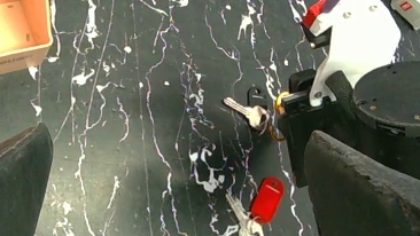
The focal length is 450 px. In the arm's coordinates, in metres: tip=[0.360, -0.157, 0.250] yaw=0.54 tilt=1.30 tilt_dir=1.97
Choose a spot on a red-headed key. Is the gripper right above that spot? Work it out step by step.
Red-headed key: at (263, 200)
Spot straight below the gripper: (39, 212)
Offset right in the picture ≈ 0.205 m
Offset up in the picture ≈ 0.021 m
Picture right, in the arm's axes = (cos(yaw), sin(yaw)) = (cos(0.54), sin(0.54)) = (0.858, 0.514)
Picture up, in the arm's axes = (-sin(yaw), cos(yaw)) = (-0.514, 0.858)
Move = offset right · picture right + offset up · picture up = 0.205 · (0.858, 0.514) + 0.021 · (-0.514, 0.858) = (0.165, 0.123) m
Goal = tip + move = (0.360, -0.157) + (0.165, 0.123) = (0.525, -0.034) m
Distance to move = √(0.165² + 0.123²) = 0.206 m
Lined up (within 0.02 m)? 0.206 ≥ 0.02, so no
